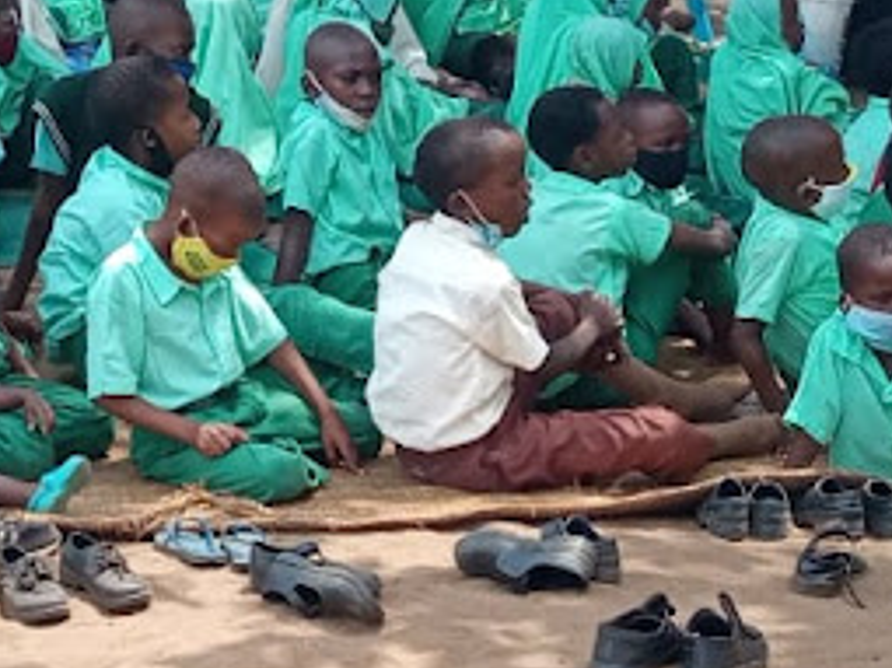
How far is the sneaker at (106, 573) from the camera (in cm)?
486.3
